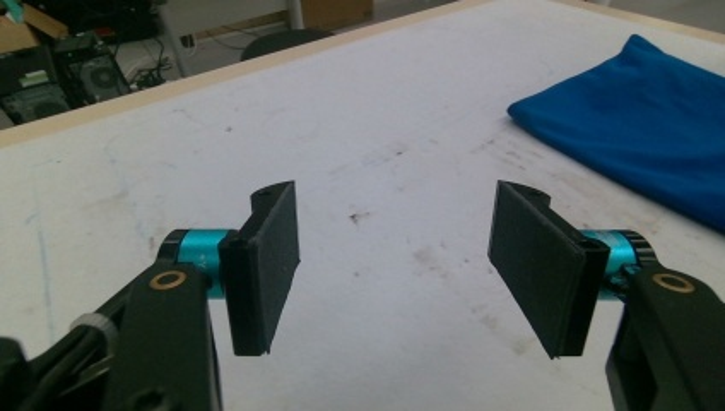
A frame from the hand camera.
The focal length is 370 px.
In the actual world, pixel (31,343) is how far from pixel (587,89)? No need to be exact. Tell me briefly.
Around 42 cm, point to point.
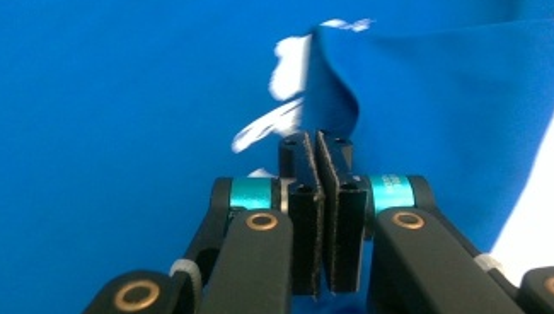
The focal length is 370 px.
In the actual world, pixel (111,67) is how far from pixel (416,311)? No need to be exact. Tell me briefly.
Around 15 cm, point to point.
